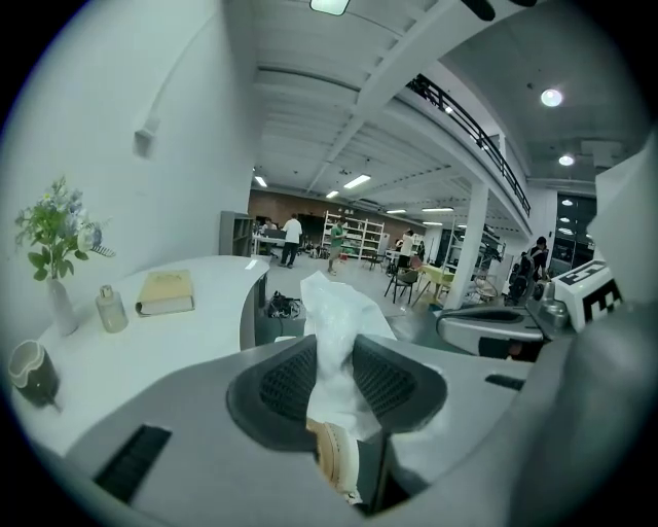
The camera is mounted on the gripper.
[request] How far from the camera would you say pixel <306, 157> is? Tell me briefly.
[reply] The camera sees pixel <306, 157> at a depth of 314 centimetres.
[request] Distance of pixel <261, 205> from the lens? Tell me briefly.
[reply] Pixel <261, 205> is at a depth of 492 centimetres.
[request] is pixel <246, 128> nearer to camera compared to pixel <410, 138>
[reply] yep
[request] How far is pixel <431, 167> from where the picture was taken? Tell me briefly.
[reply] Relative to the camera, pixel <431, 167> sits at a depth of 251 centimetres.
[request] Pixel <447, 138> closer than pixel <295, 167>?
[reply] yep
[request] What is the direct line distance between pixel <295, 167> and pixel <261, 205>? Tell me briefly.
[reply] Straight-line distance, pixel <295, 167> to pixel <261, 205>: 192 centimetres.
